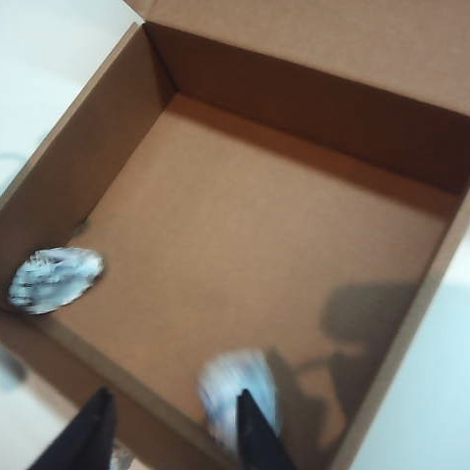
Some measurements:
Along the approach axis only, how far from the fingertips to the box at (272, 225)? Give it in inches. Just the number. 6.3
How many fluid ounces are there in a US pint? There are 16 US fluid ounces in a US pint.
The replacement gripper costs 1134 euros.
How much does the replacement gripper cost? The replacement gripper costs 1134 euros.
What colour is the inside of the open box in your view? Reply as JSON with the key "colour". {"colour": "brown"}
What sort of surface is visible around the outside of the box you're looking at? A pale, whitish surface
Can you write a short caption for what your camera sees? Gripper above two crumpled-looking items in an open container
